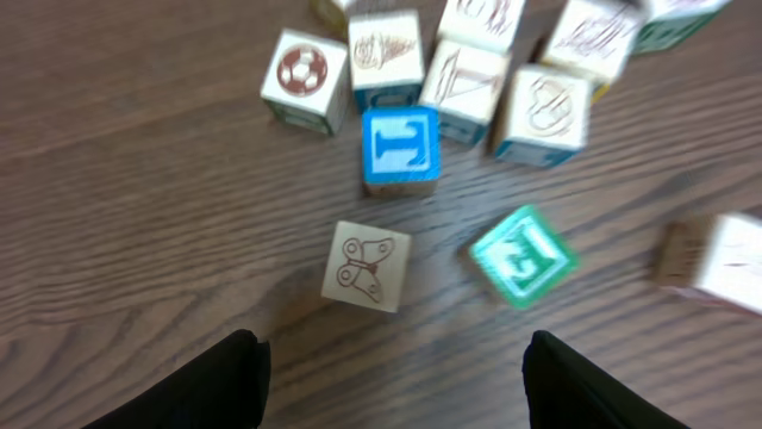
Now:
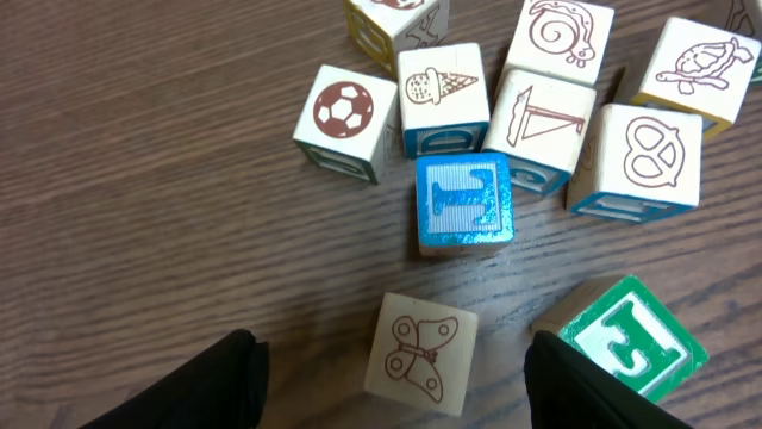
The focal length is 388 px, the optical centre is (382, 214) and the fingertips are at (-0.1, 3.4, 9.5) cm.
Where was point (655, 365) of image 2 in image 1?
[542, 270]
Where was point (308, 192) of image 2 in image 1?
[277, 144]
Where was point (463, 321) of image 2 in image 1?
[398, 241]
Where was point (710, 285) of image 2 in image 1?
[600, 216]
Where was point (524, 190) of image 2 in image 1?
[454, 140]
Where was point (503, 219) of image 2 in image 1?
[431, 162]
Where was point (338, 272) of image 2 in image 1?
[303, 210]
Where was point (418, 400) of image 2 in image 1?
[362, 301]
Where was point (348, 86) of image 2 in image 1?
[306, 51]
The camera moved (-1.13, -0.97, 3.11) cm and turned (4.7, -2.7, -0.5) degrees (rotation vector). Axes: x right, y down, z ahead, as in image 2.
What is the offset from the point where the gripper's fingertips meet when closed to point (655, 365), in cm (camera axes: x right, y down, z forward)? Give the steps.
Same point in image 1: (542, 270)
Lens distortion: small
Without the rotation = (542, 270) rotated by (-4.7, 2.7, 0.5) degrees = (566, 306)
Shift in x = 566 - 655 = -89 px
Pixels from centre = 566 - 382 = 184 px
Depth = (focal length * move right - pixels from centre * move ahead) / shift = (388 * (-1.13) - 184 * 3.11) / (-89) = (-438.44 - 572.24) / (-89) = -1010.68 / (-89) = 11.4 cm
Right of the camera ~ 8.2 cm
Down from the camera ~ 4.4 cm
From the fingertips = (right, down, depth) - fingertips = (8.2, 4.4, 11.4) - (-0.1, 3.4, 9.5) = (8.3, 1.0, 1.9) cm
Between the fingers? no
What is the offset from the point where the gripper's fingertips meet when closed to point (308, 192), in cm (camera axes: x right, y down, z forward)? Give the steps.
Same point in image 1: (277, 144)
Lens distortion: small
Without the rotation = (277, 144) rotated by (-4.7, 2.7, 0.5) degrees = (298, 176)
Shift in y = 176 - 192 = -16 px
Pixels from centre = 176 - 214 = -38 px
Depth = (focal length * move down - pixels from centre * move ahead) / shift = (388 * (-0.97) - (-38) * 3.11) / (-16) = (-376.36 - (-118.18)) / (-16) = -258.18 / (-16) = 16.1 cm
Right of the camera = (x - centre x) * depth / focal length = (308 - 382) * 16.1 / 388 = -3.1 cm
Down from the camera = (y - centre y) * depth / focal length = (192 - 214) * 16.1 / 388 = -0.9 cm
From the fingertips = (right, down, depth) - fingertips = (-3.1, -0.9, 16.1) - (-0.1, 3.4, 9.5) = (-3.0, -4.3, 6.6) cm
Between the fingers? no
